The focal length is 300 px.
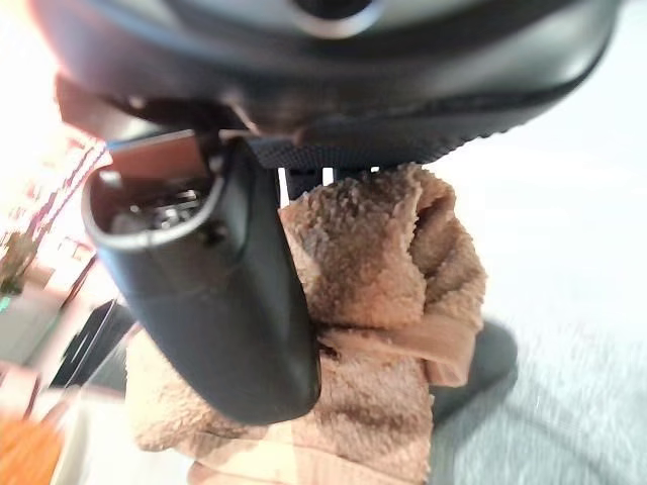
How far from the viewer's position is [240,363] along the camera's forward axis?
7.1cm

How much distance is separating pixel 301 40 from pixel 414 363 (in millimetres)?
83

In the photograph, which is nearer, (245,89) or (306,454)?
(245,89)

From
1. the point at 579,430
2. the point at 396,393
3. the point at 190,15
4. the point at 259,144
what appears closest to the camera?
the point at 190,15

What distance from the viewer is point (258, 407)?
0.081 m

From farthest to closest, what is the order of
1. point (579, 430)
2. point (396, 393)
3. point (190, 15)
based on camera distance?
1. point (579, 430)
2. point (396, 393)
3. point (190, 15)

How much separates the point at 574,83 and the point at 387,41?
34mm

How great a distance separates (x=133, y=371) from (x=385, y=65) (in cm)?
12.7

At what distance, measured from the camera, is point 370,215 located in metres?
0.079

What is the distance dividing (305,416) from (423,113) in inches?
3.51

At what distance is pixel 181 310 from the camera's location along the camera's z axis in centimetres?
6.0

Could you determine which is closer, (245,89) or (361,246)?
(245,89)

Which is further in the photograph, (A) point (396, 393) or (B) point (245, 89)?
(A) point (396, 393)

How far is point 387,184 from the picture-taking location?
7.8 cm

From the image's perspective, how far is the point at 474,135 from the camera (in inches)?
2.38

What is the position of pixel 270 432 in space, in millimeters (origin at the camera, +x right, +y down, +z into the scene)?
(-18, 61, 103)

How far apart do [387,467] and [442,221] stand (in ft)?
0.257

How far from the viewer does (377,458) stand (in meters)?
0.096

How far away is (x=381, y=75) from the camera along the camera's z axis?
0.044 meters

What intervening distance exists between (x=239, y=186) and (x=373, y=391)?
71 millimetres

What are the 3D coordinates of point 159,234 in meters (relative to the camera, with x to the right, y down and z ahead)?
(-0.028, -0.003, 0.052)

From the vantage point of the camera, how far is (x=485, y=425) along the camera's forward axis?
0.475 feet

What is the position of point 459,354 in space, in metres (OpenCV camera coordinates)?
(0.039, 0.029, 0.086)
